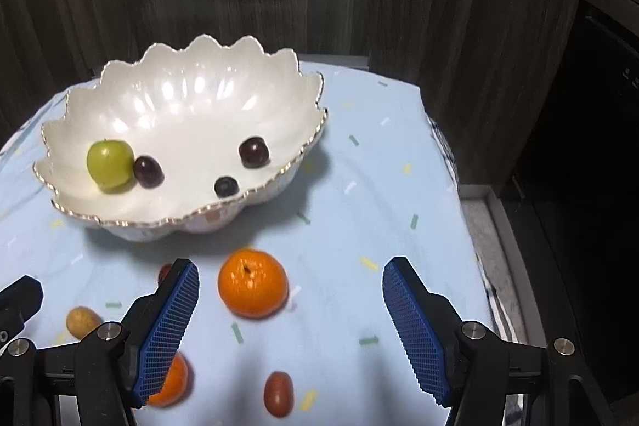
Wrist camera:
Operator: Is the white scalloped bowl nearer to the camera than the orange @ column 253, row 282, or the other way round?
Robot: The orange.
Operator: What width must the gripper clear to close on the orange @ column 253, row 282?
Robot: 4.6 centimetres.
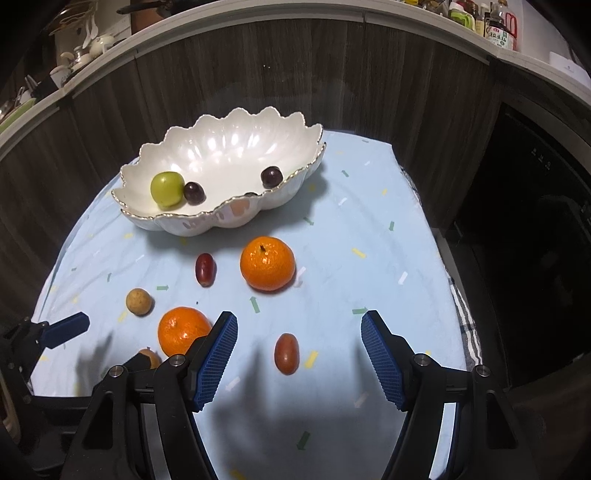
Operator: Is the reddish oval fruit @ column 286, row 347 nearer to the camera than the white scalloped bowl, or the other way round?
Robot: The reddish oval fruit.
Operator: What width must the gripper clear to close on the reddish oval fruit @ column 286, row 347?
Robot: 1.7 centimetres.
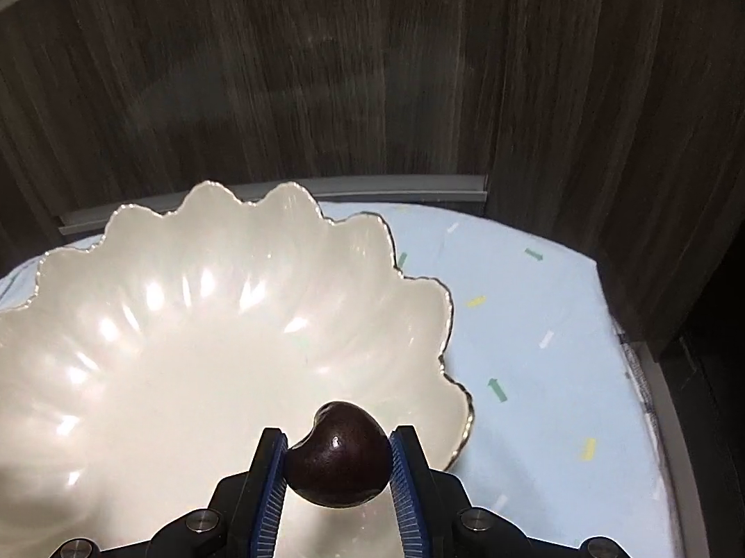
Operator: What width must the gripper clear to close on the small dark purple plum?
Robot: 2.4 centimetres.
